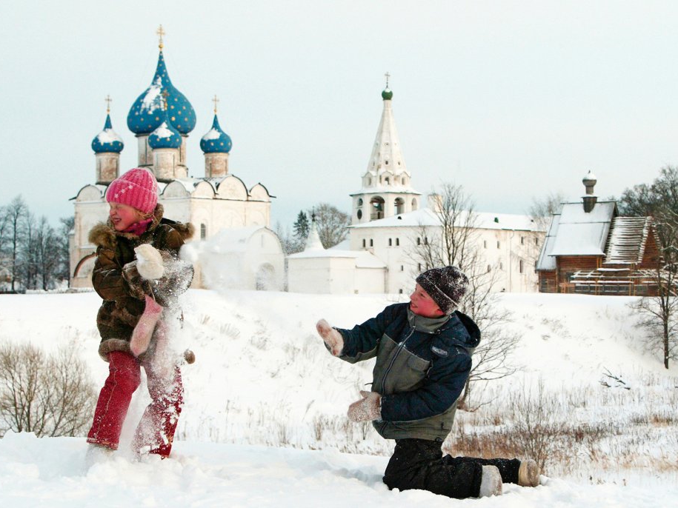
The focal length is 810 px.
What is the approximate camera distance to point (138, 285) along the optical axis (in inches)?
171

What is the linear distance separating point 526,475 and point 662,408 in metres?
11.3

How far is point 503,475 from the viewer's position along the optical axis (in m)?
4.32

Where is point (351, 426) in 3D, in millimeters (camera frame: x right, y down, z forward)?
(183, 2512, 11742)

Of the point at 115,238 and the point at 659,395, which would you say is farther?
the point at 659,395

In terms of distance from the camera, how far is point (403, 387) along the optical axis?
14.5 ft

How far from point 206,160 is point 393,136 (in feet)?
68.4

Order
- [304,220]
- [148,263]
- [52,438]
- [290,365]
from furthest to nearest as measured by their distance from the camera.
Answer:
[304,220] > [290,365] > [52,438] > [148,263]

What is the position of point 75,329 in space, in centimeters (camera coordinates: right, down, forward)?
(-542, 156, 1661)

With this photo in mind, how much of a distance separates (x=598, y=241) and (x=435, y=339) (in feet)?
121

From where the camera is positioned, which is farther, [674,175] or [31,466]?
[674,175]

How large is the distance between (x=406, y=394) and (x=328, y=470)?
2.04 feet

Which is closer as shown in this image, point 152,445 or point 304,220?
point 152,445

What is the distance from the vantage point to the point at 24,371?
39.7 feet

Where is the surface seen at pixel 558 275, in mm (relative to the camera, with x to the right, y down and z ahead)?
(10789, 1075, 39776)

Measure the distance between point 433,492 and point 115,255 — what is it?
2.17 m

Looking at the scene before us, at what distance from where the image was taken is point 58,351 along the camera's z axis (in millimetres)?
14791

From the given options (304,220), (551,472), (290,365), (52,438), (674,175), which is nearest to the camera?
(52,438)

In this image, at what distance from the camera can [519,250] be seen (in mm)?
58588

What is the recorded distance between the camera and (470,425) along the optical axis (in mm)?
12999

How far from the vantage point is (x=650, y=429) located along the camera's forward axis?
11.4 m

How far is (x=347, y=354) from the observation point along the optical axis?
4516 mm

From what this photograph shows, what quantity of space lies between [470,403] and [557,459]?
30.5 feet
